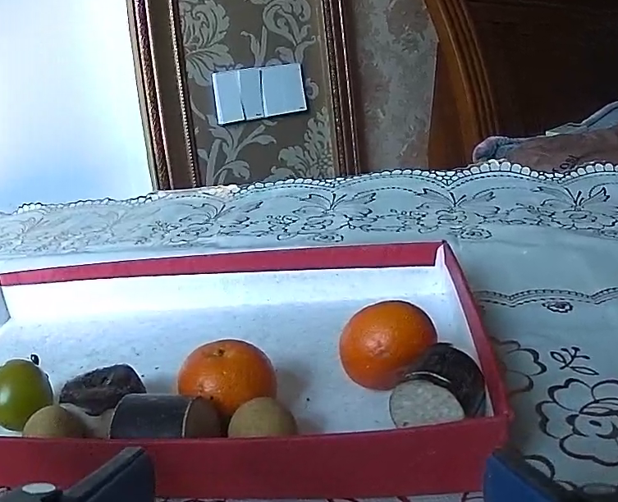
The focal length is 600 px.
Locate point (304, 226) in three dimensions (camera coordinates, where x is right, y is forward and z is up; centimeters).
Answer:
(-0.4, 54.6, 2.2)

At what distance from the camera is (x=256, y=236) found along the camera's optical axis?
536mm

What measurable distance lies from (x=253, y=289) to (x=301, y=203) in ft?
0.846

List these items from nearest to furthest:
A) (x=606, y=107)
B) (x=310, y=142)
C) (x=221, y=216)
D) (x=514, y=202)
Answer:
(x=514, y=202) < (x=221, y=216) < (x=310, y=142) < (x=606, y=107)

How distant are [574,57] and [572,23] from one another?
10.7cm

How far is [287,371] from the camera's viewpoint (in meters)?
0.304

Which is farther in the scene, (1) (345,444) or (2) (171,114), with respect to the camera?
(2) (171,114)

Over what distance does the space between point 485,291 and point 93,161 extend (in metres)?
0.766

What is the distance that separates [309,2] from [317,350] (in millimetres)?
901

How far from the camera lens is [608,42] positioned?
1581 millimetres

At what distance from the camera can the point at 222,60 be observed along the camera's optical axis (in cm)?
99.4

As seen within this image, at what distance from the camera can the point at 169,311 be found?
0.389 m

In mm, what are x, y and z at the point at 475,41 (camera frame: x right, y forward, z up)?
(352, 1226, 455)

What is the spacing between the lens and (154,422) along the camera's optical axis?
21.5 cm

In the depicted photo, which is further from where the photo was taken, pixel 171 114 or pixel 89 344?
pixel 171 114

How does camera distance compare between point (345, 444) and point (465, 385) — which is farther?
point (465, 385)

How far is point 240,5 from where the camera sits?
0.989m

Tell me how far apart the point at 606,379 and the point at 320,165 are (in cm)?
92.1

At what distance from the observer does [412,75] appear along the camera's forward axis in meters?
1.290

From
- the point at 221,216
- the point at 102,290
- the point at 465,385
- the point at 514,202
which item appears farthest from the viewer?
the point at 221,216

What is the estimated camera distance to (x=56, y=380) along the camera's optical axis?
318mm

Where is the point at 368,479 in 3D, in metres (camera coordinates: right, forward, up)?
(0.021, 0.206, -0.081)

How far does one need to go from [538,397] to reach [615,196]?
1.264 ft
